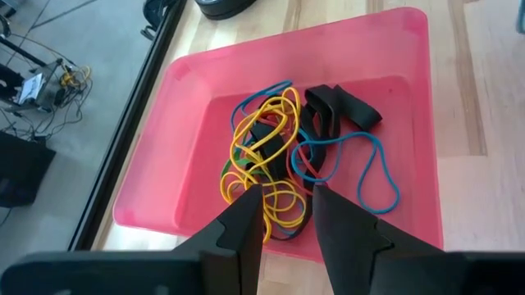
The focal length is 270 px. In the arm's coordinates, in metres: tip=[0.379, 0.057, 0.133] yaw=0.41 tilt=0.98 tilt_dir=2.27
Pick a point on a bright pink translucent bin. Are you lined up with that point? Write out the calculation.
Bright pink translucent bin: at (363, 53)
Spot straight below the gripper: (342, 253)
Offset right in the picture ≈ 0.052 m
Offset up in the picture ≈ 0.154 m
Picture right, in the arm's axes = (cos(yaw), sin(yaw)) = (cos(0.41), sin(0.41)) = (0.917, 0.399)
Picture up, in the arm's axes = (-sin(yaw), cos(yaw)) = (-0.399, 0.917)
Move = offset right × picture right + offset up × picture up = 0.052 × (0.917, 0.399) + 0.154 × (-0.399, 0.917) = (-0.014, 0.162) m
Target = tip + move = (0.379, 0.057) + (-0.014, 0.162) = (0.365, 0.219) m
Length of the move = √((-0.014)² + 0.162²) = 0.163 m
Lined up (within 0.02 m)? 0.163 ≥ 0.02, so no
